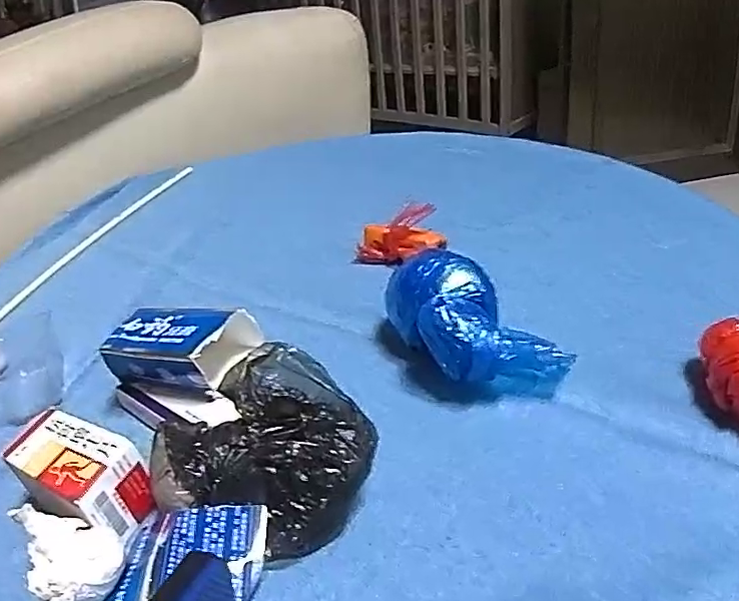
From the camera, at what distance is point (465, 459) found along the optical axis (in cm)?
31.4

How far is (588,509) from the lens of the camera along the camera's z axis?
0.273 meters

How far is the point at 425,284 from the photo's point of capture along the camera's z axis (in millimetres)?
364

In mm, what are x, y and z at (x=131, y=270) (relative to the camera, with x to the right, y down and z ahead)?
(-232, -33, 570)

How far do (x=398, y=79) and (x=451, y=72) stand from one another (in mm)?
252

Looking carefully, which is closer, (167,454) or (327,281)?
(167,454)

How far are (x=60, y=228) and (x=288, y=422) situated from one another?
0.566 m

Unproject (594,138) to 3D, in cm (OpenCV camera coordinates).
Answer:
(71.6, -54.8, 188.8)

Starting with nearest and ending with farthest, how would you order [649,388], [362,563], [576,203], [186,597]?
[186,597] < [362,563] < [649,388] < [576,203]

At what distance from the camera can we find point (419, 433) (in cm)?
33.6

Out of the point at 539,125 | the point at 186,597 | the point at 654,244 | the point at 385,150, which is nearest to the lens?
the point at 186,597

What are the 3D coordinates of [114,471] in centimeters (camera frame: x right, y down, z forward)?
(-13.1, 8.0, 28.3)

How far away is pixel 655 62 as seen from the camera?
1804 millimetres

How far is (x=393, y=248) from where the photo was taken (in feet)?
1.622

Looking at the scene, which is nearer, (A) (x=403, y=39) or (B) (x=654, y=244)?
(B) (x=654, y=244)

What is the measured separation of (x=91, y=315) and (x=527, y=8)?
1899 mm

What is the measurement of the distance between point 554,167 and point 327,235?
0.278 m

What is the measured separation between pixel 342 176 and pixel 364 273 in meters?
0.237

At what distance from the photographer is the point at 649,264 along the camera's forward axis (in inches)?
18.25

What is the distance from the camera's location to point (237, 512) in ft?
0.874

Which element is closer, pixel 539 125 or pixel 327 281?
pixel 327 281

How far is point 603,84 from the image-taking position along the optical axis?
70.45 inches

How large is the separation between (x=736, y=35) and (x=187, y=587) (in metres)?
2.445
